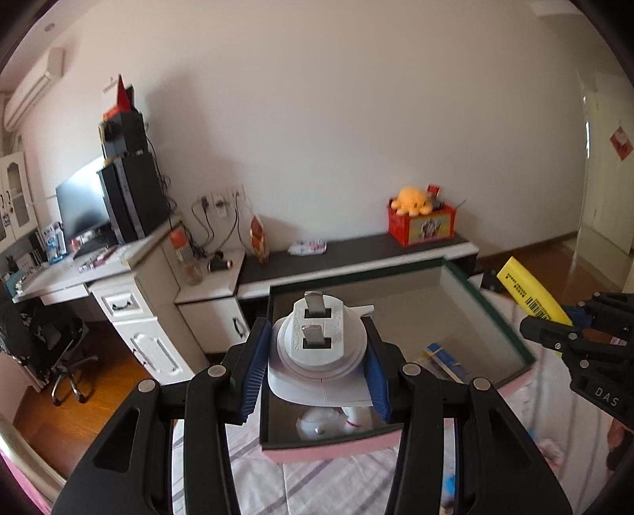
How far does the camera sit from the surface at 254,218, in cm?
around 117.7 centimeters
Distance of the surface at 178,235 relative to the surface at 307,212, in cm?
around 64.1 centimeters
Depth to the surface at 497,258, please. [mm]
around 1525 millimeters
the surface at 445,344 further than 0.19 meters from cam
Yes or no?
yes
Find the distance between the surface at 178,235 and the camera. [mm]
around 928 millimeters
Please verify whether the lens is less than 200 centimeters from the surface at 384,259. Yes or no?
yes
